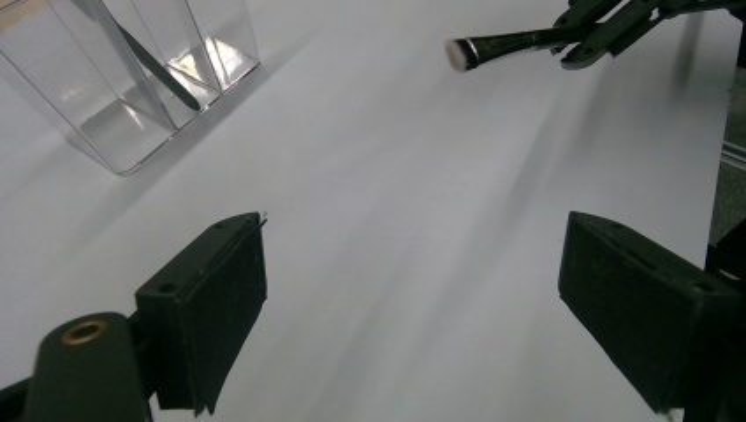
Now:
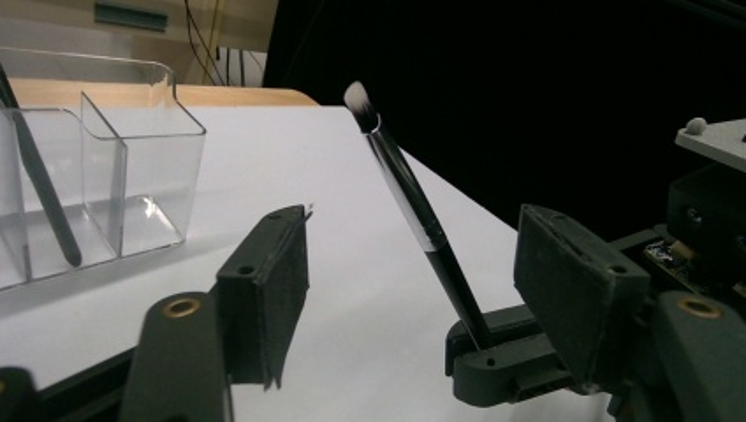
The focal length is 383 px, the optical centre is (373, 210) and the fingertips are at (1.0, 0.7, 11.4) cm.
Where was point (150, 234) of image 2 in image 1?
[231, 67]
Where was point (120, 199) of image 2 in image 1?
[199, 43]
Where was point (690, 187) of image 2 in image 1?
out of view
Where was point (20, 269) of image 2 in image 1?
[166, 124]
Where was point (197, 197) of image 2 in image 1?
[253, 18]
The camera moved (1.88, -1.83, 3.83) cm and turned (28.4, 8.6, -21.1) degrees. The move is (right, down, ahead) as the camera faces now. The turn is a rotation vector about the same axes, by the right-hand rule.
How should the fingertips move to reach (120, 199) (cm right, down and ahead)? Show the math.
Match in image 1: (199, 43)
Lens distortion: small
Corrected for the turn = (199, 43) rotated by (-28.4, -8.6, 21.1) degrees = (187, 177)
Parallax in x = 187 - 120 = 67 px
Pixels from centre = 187 - 373 = -186 px
Depth = (focal length * move right - pixels from centre * move ahead) / parallax = (383 * 1.88 - (-186) * 3.83) / 67 = (720.04 - (-712.38)) / 67 = 1432.42 / 67 = 21.4 cm
Right of the camera = (x - centre x) * depth / focal length = (120 - 373) * 21.4 / 383 = -14.1 cm
Down from the camera = (y - centre y) * depth / focal length = (199 - 210) * 21.4 / 383 = -0.6 cm
From the fingertips = (right, down, depth) - fingertips = (-14.1, -0.6, 21.4) - (1.0, 0.7, 11.4) = (-15.1, -1.3, 10.0) cm
If I closed now, would that point be between the fingertips? no
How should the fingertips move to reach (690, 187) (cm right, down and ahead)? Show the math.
Match in image 1: out of view, so can't triangulate
Depth by eye ~ 14.8 cm
Right of the camera ~ 12.4 cm
Down from the camera ~ -0.9 cm
From the fingertips = (right, down, depth) - fingertips = (12.4, -0.9, 14.8) - (1.0, 0.7, 11.4) = (11.4, -1.6, 3.4) cm
If I closed now, would that point be between the fingertips? no
